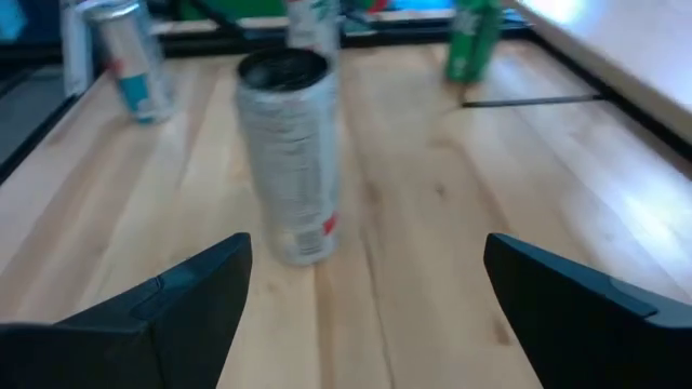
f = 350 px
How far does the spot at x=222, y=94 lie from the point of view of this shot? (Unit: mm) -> Its depth is about 492 millimeters.
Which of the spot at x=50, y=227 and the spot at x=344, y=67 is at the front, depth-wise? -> Closer: the spot at x=50, y=227
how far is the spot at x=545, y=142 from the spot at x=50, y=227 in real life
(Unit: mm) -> The distance is about 512 millimeters.
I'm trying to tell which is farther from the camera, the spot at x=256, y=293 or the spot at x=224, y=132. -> The spot at x=224, y=132.
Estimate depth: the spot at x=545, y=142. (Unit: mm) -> About 399 millimeters.
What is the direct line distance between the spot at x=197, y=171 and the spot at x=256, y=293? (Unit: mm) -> Best guess: 170 millimeters.
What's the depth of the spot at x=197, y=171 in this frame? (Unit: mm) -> 372 millimeters from the camera.
